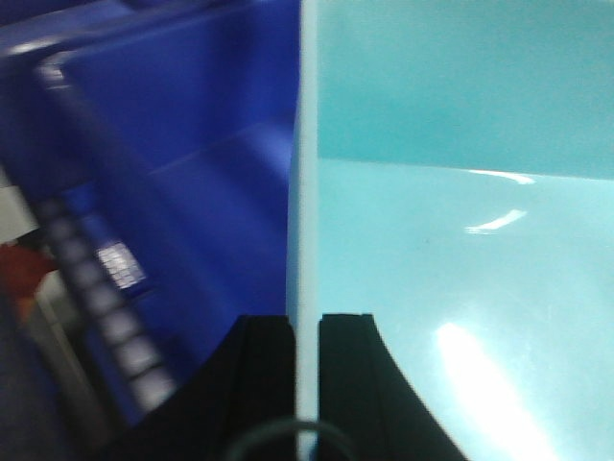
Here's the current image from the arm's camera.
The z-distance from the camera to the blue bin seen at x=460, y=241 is 0.233 metres.
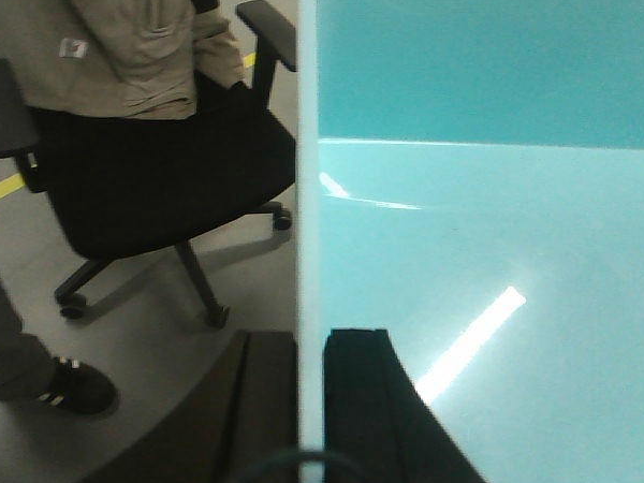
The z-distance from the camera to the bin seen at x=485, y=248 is 0.227 metres.
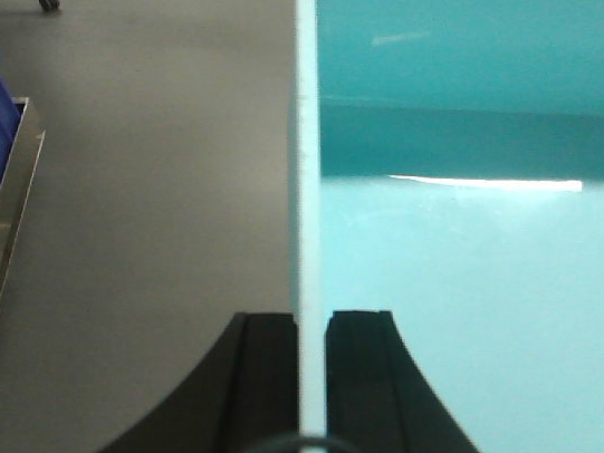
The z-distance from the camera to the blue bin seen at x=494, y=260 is 0.217 metres.
